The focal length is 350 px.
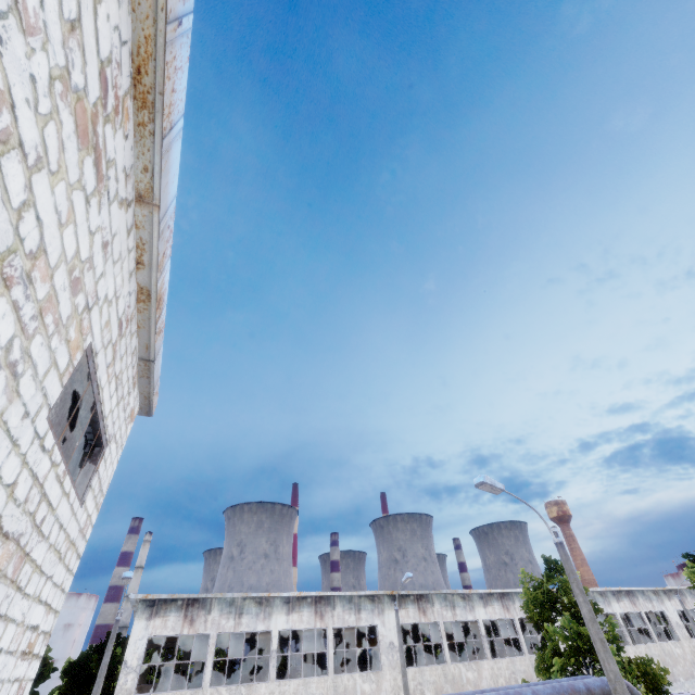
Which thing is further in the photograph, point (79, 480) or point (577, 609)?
point (577, 609)

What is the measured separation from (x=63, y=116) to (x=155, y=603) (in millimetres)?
29068

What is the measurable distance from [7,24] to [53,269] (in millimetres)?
1644

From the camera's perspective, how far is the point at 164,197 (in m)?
4.64

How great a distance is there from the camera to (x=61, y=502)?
4430 millimetres

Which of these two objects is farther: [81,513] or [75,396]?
[75,396]

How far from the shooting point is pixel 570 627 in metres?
14.6

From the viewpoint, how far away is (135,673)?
20.3 m

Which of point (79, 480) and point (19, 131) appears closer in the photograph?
point (19, 131)

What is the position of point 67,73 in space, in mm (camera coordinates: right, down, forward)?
(-1999, -1960, 2484)

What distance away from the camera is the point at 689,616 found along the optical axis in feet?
111

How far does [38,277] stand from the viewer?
2.73 metres

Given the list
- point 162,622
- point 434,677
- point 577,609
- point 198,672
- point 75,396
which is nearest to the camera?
point 75,396

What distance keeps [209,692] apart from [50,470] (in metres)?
26.5

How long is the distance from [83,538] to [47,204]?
584 centimetres

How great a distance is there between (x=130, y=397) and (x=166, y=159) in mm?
4746

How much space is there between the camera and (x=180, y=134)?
15.4ft

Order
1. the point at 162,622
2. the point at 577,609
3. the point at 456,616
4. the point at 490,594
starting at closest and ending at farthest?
the point at 577,609
the point at 162,622
the point at 456,616
the point at 490,594

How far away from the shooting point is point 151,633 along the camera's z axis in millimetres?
21641

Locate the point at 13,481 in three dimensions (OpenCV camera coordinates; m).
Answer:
(-2.98, 1.20, 3.10)

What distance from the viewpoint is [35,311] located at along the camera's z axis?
2.79 meters

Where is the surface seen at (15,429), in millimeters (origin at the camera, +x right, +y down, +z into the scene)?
(-2795, 691, 2928)

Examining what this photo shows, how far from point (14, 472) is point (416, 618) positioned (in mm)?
33743
